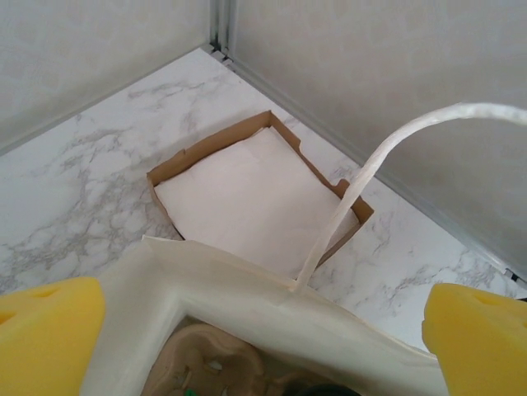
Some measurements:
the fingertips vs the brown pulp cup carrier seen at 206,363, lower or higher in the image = higher
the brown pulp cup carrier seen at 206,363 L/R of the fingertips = left
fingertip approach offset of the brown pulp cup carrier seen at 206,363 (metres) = 0.139
